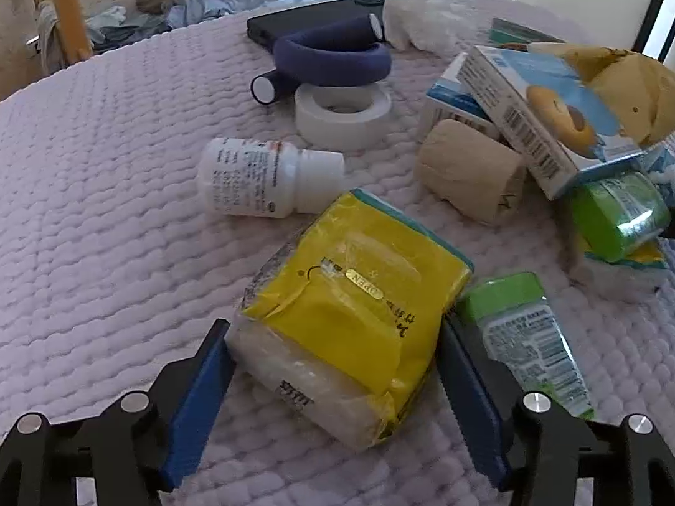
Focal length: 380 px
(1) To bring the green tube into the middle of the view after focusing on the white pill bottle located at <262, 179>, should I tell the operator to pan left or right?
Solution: Right
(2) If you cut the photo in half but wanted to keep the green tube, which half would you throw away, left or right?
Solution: Left
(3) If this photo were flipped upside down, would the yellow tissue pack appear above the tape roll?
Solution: Yes
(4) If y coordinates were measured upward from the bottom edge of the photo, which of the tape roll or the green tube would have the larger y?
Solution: The tape roll
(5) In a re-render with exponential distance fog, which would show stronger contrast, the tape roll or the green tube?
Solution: The green tube
